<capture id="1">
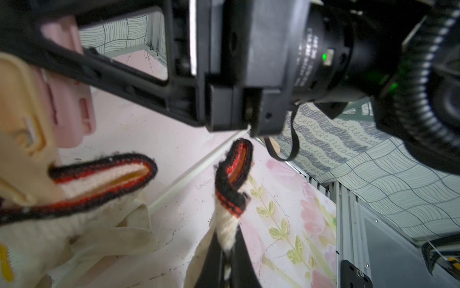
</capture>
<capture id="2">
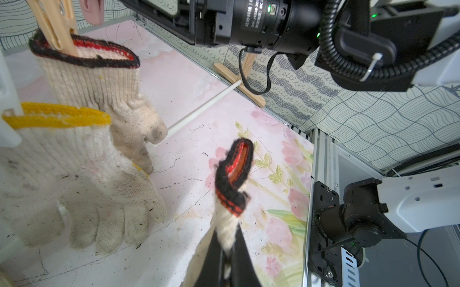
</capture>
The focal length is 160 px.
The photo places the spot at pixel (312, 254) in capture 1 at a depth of thirty-four centimetres.
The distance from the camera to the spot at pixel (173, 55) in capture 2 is fifty centimetres.
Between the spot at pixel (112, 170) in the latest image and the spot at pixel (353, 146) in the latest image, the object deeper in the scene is the spot at pixel (353, 146) in the latest image.
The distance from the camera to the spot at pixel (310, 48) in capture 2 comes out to seventeen centimetres.
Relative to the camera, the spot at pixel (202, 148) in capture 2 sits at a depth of thirty-seven centimetres.
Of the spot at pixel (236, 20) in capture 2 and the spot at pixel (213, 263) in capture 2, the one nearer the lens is the spot at pixel (213, 263) in capture 2.
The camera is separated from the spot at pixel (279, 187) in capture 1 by forty centimetres.
